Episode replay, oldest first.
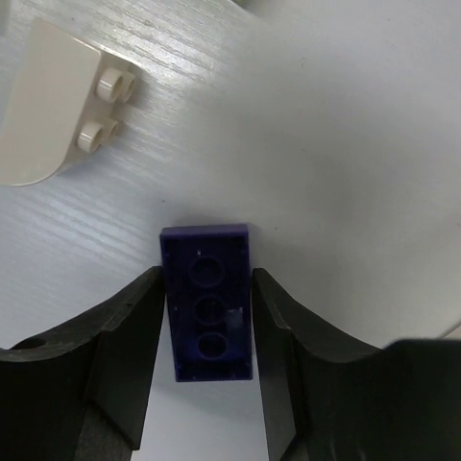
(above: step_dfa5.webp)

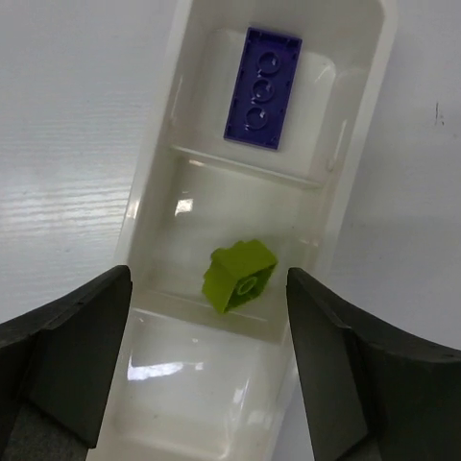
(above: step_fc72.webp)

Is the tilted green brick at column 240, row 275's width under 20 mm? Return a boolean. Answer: false
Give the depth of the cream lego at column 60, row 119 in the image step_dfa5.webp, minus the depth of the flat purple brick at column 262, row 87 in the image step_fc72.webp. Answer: -112 mm
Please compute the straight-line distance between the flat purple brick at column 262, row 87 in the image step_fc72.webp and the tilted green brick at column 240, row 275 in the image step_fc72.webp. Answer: approximately 110 mm
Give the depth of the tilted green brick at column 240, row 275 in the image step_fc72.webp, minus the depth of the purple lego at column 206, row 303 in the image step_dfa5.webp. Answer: 43 mm
